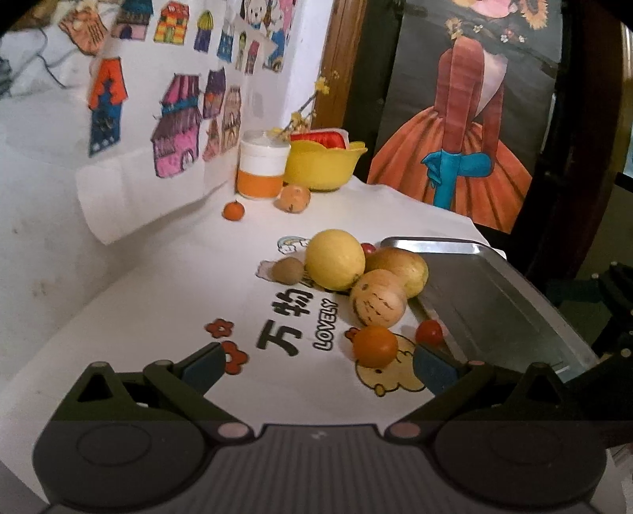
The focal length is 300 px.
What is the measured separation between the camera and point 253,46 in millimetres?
346

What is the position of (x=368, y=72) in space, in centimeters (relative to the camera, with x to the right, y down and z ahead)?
(14.8, -60.8, 72.4)

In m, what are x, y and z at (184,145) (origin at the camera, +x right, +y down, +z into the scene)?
(-0.146, -0.140, 0.272)

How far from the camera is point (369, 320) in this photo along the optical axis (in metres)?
0.224

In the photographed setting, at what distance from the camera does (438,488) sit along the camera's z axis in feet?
0.124

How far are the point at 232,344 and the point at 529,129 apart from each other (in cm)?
109.6

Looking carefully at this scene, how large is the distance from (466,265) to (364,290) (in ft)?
0.770

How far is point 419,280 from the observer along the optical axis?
0.852ft

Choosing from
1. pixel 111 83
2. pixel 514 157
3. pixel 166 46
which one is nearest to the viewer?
pixel 111 83

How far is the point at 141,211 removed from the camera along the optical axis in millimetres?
230

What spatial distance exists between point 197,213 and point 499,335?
15.25 inches

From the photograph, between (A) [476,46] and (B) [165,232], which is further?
(A) [476,46]

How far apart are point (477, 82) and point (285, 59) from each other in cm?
61.8

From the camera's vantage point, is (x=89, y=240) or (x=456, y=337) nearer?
(x=89, y=240)

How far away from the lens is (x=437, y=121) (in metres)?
0.775

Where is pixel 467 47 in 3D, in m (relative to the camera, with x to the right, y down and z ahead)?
(0.467, -0.715, 0.622)

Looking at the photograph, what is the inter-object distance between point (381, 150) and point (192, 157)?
0.703 meters

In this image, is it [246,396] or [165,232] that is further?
[165,232]

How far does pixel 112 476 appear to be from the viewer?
0.036 m

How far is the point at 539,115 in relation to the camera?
0.688 metres

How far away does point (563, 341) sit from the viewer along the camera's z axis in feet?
0.821

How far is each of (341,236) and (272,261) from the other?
0.084m

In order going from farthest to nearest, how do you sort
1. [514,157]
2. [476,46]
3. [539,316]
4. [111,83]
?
1. [514,157]
2. [476,46]
3. [539,316]
4. [111,83]
